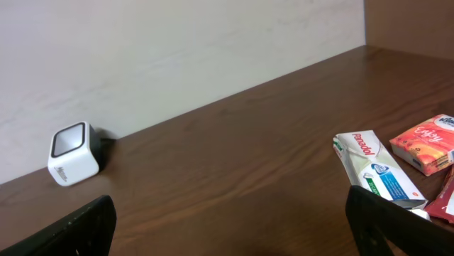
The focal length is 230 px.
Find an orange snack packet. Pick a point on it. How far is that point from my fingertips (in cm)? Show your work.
Where the fingertips would meet: pixel (224, 211), depth ≈ 9.5 cm
Orange snack packet: pixel (423, 145), depth ≈ 26.7 cm
Forward = object depth − fingertip depth = 26.7 − 9.5 = 17.2 cm
Right of the fingertips ≈ 23.3 cm
Down from the fingertips ≈ -1.3 cm
Straight-line distance = √(forward² + right² + down²) = √(17.2² + 23.3² + (-1.3)²) = 29.0 cm
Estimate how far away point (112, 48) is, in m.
0.516
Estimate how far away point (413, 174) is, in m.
0.273
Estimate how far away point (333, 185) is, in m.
0.301
